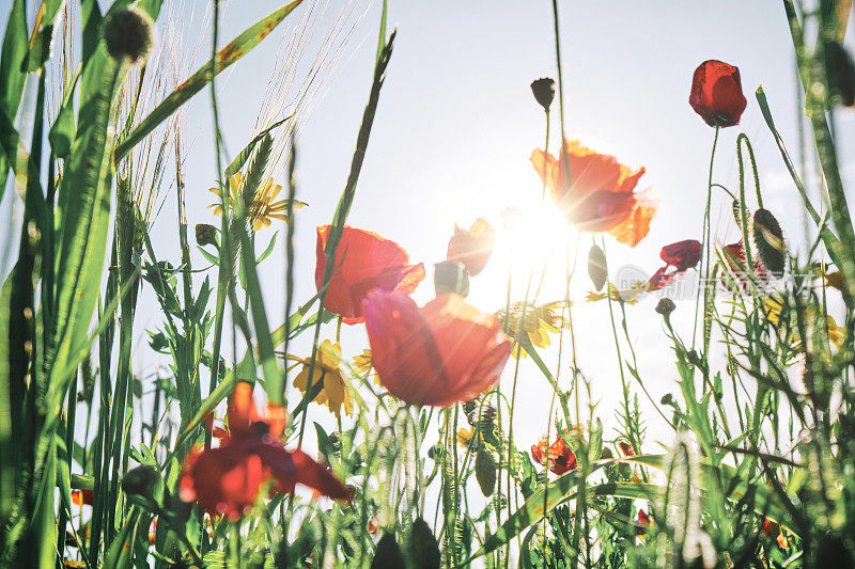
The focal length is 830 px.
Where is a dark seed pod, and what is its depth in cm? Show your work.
Pixel: (770, 241)
Edges: (761, 207), (778, 275)
Apparent size = √((778 − 761)² + (275 − 207)²) = 70 px
True size ≈ 2.2 cm
Depth = focal length × true size ÷ apparent size = 830 × 2.2 ÷ 70 = 26.1 cm
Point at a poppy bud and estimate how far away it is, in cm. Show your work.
Pixel: (717, 93)
Edges: (709, 60), (726, 125)
Apparent size = √((726 − 709)² + (125 − 60)²) = 67 px
True size ≈ 3.1 cm
Depth = focal length × true size ÷ apparent size = 830 × 3.1 ÷ 67 = 38.4 cm
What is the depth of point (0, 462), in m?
0.17
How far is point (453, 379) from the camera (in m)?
0.20
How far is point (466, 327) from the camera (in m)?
0.19
